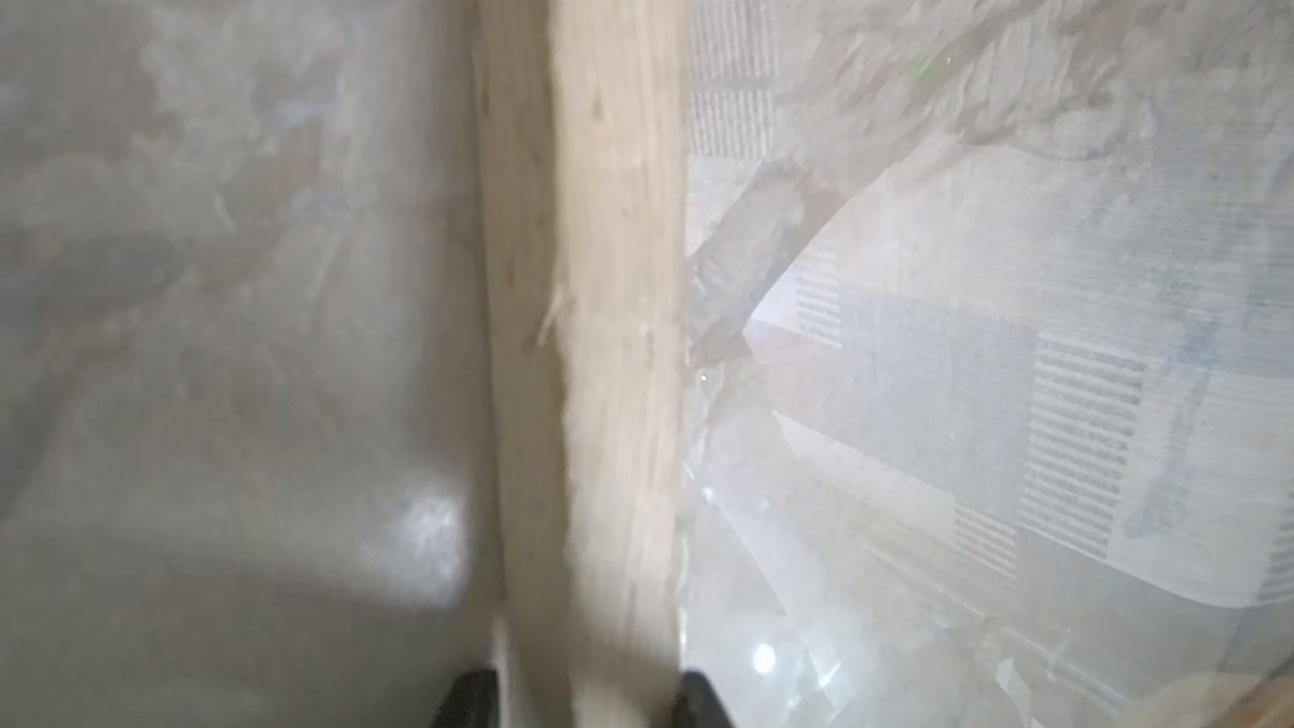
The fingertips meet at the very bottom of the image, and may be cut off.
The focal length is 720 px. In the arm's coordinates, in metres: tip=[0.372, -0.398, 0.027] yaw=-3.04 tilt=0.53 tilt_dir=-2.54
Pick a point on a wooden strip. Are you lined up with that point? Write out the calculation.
Wooden strip: at (595, 634)
Going straight down, the gripper lands at: (574, 719)
Offset right in the picture ≈ -0.001 m
Offset up in the picture ≈ 0.017 m
Picture right, in the arm's axes = (cos(yaw), sin(yaw)) = (cos(-3.04), sin(-3.04)) = (-0.995, -0.101)
Picture up, in the arm's axes = (-sin(yaw), cos(yaw)) = (0.101, -0.995)
Move = offset right × picture right + offset up × picture up = -0.001 × (-0.995, -0.101) + 0.017 × (0.101, -0.995) = (0.003, -0.017) m
Goal = tip + move = (0.372, -0.398) + (0.003, -0.017) = (0.375, -0.415) m
Length of the move = √(0.003² + (-0.017)²) = 0.017 m
Lined up (within 0.02 m)? 0.017 < 0.02, so yes
